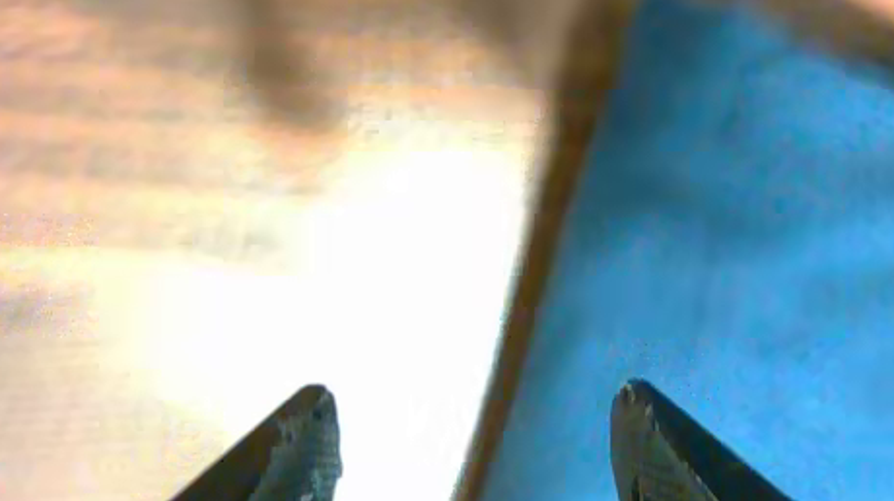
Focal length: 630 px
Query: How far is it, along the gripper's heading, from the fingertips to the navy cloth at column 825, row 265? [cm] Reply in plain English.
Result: Counting only the direction the gripper points, the navy cloth at column 825, row 265 is ahead of the jaw tips by 5.9 centimetres.
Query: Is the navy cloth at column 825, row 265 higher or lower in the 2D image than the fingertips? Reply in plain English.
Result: In the 2D image, the navy cloth at column 825, row 265 appears higher than the fingertips.
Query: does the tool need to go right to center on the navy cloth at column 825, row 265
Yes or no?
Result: Yes
